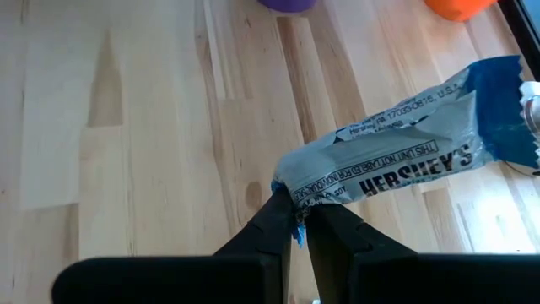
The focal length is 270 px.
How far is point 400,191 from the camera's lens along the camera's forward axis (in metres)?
0.32

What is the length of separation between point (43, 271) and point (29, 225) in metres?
0.04

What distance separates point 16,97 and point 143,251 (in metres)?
0.19

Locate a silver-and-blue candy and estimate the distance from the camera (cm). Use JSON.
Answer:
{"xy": [396, 160], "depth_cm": 8.8}

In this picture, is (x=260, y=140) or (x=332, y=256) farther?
(x=260, y=140)

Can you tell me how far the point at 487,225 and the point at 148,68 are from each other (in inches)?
17.14

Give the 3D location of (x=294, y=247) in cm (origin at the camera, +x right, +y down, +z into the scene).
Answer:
(1.8, 9.5, 27.1)

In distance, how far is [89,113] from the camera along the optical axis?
26.3cm

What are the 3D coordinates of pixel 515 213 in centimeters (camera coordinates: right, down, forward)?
(30.6, 7.8, 34.6)

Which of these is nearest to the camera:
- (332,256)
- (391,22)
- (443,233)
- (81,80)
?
(332,256)

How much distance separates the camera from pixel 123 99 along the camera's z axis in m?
0.28

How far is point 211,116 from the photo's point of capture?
29.1 cm

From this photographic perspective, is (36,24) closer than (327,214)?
No

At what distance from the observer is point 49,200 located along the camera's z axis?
0.23m

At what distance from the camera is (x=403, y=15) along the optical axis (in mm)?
406

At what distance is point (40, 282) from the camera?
21.7cm

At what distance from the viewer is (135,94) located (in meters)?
0.28

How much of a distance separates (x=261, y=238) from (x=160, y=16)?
1.083ft
